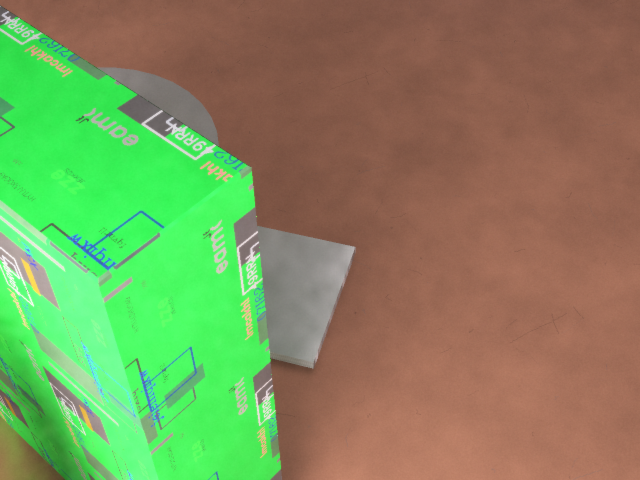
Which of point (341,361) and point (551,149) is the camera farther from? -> Point (551,149)
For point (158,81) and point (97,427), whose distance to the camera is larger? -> Point (158,81)
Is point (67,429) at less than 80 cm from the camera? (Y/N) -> Y
